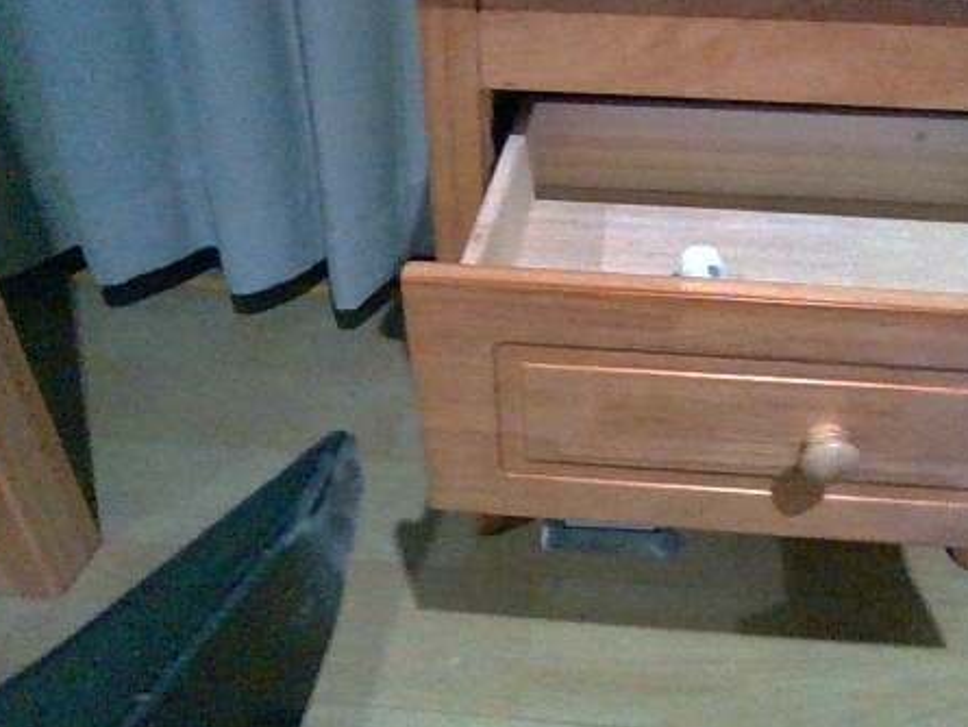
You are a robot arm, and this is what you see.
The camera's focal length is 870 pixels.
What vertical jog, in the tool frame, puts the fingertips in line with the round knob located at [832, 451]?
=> 18.3 centimeters down
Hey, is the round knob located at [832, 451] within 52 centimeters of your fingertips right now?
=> Yes
